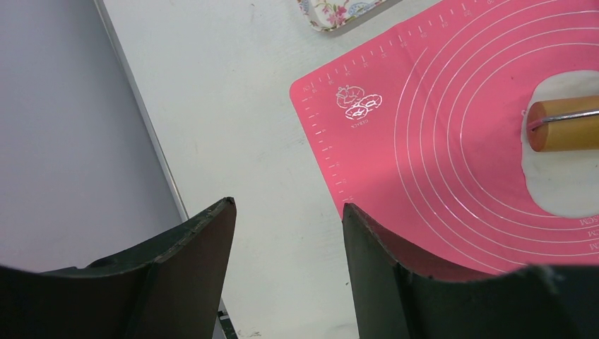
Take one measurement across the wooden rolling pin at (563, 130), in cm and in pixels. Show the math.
Actual size ≈ 3.9 cm
Endpoints: (562, 100), (564, 150)
Size in the image = √((564 − 562)² + (150 − 100)²) = 50 px
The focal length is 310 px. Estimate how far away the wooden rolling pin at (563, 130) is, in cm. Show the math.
Distance from the camera = focal length × actual size ÷ size in the image = 310 × 3.9 ÷ 50 = 24.2 cm
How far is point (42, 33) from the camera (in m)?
0.372
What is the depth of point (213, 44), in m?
0.363
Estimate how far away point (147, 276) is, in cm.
6.7
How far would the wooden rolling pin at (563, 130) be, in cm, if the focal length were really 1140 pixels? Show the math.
Distance from the camera = focal length × actual size ÷ size in the image = 1140 × 3.9 ÷ 50 = 88.9 cm
